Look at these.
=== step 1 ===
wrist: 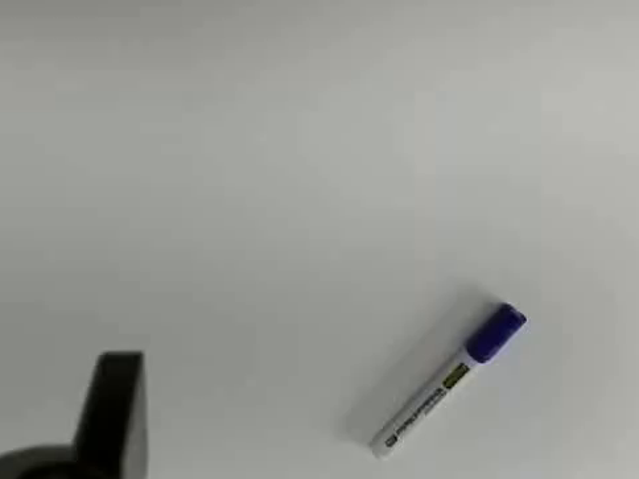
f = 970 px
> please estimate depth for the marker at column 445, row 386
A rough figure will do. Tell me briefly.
About 614 mm.
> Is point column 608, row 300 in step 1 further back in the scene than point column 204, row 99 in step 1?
yep
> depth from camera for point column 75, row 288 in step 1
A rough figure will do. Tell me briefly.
Maybe 539 mm.
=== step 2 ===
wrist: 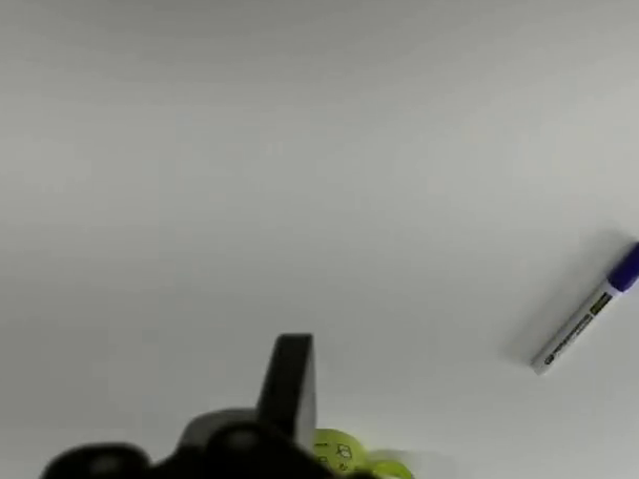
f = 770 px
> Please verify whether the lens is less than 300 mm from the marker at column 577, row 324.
nope
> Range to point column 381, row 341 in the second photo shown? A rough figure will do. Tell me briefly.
Estimated at 585 mm.
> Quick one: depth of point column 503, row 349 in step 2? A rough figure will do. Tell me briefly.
596 mm from the camera.
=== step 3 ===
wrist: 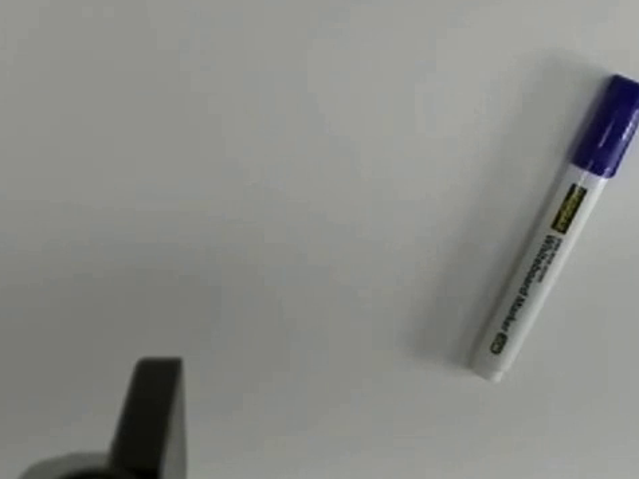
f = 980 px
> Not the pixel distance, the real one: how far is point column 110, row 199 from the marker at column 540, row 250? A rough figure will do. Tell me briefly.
They're about 171 mm apart.
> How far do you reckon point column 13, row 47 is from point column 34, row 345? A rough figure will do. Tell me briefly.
114 mm
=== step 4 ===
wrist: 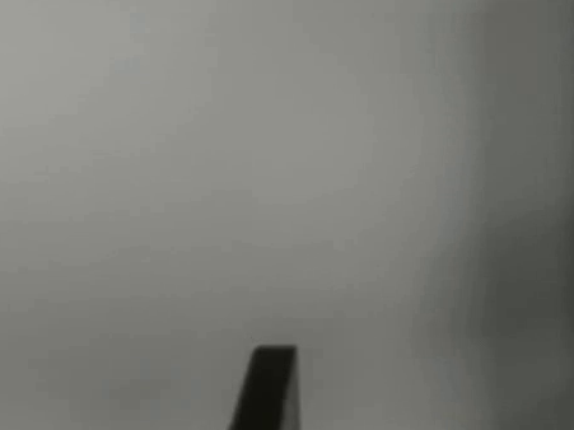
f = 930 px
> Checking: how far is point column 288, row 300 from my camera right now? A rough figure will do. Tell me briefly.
Estimated at 196 mm.
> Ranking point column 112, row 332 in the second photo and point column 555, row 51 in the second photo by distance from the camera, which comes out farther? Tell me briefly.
Point column 112, row 332 in the second photo is the farther one.
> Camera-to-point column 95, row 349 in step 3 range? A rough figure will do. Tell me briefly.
Its depth is about 382 mm.
